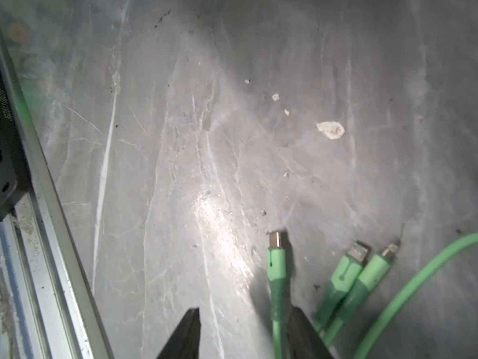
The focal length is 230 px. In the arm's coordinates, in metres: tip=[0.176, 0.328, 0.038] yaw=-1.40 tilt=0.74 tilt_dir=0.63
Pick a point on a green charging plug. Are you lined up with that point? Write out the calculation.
Green charging plug: pixel (348, 268)
Where the gripper would land if lowered vertically: (258, 303)
Gap right in the image: about 0.044 m
Gap up in the image: about 0.019 m
Image right, in the arm's axes = (cos(yaw), sin(yaw)) = (cos(-1.40), sin(-1.40)) = (0.170, -0.985)
Image up, in the arm's axes = (-sin(yaw), cos(yaw)) = (0.985, 0.170)
Move = gap right * image right + gap up * image up = 0.044 * (0.170, -0.985) + 0.019 * (0.985, 0.170) = (0.026, -0.040) m
Target = tip + move = (0.176, 0.328) + (0.026, -0.040) = (0.202, 0.288) m
Distance to move = sqrt(0.026^2 + (-0.040)^2) = 0.048 m
Lined up (within 0.02 m)? 0.048 >= 0.02, so no
